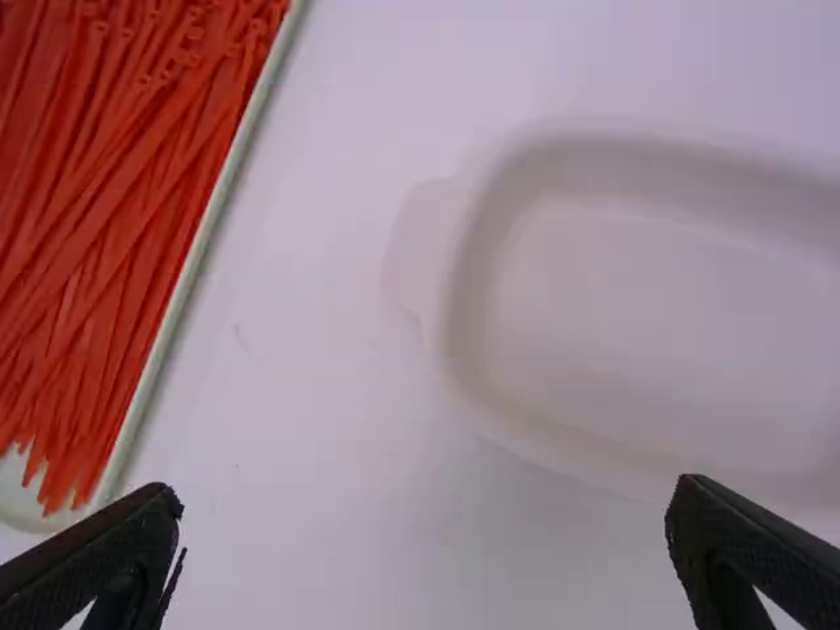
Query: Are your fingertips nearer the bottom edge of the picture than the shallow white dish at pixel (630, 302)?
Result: Yes.
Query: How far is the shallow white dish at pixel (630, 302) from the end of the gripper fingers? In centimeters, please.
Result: Roughly 17.5 cm.
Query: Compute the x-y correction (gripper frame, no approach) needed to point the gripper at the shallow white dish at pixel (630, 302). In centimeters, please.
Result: Right 9.4 cm and down 2.2 cm.
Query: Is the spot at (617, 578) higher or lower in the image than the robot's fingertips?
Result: Lower.
